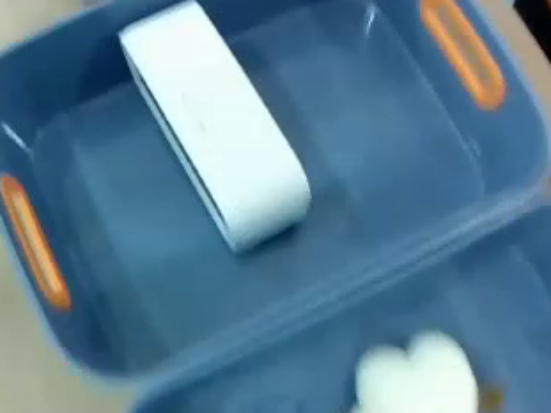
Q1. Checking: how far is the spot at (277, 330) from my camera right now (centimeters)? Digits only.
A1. 29.4

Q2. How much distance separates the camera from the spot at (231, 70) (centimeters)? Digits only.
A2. 33.8

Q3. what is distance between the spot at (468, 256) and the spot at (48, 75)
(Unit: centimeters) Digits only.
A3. 28.0

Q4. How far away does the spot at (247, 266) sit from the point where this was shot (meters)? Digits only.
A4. 0.385

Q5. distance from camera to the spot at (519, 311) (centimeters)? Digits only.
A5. 38.7

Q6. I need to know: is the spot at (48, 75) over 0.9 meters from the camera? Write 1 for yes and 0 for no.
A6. 0

